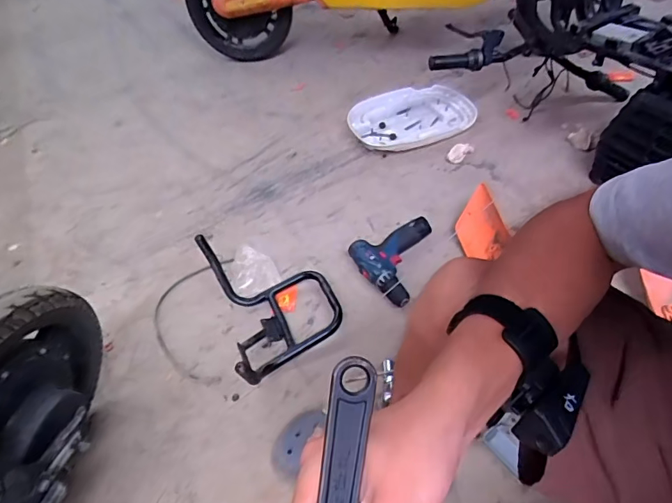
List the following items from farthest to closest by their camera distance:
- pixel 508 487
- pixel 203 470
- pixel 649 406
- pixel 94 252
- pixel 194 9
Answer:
1. pixel 194 9
2. pixel 94 252
3. pixel 203 470
4. pixel 508 487
5. pixel 649 406

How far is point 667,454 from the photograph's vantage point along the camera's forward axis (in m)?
0.346

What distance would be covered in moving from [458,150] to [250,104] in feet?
2.369

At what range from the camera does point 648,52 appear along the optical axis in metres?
0.992

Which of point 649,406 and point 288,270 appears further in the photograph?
point 288,270

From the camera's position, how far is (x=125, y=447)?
827 mm

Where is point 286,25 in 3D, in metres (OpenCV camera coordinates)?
(-0.186, -0.875, 1.847)

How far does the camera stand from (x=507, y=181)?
1169 millimetres

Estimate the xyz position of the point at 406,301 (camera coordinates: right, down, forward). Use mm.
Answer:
(145, 101, 945)

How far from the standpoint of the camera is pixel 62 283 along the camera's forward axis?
3.783 feet

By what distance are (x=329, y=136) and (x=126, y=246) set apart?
650mm

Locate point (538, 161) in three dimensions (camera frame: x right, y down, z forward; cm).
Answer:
(53.8, -23.9, 121.5)

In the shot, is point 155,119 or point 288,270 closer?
point 288,270

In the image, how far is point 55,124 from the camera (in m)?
1.632

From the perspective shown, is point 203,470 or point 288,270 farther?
point 288,270

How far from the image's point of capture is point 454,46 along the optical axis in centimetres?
195.8

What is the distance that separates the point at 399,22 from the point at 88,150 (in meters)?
1.337

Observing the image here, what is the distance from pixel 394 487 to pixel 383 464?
1.2cm

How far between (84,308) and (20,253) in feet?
1.973

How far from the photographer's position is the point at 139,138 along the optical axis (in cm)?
158.3

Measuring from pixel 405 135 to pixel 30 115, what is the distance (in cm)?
132.9

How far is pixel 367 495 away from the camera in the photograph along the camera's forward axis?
240 millimetres

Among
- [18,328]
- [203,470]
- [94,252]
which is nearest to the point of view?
[18,328]
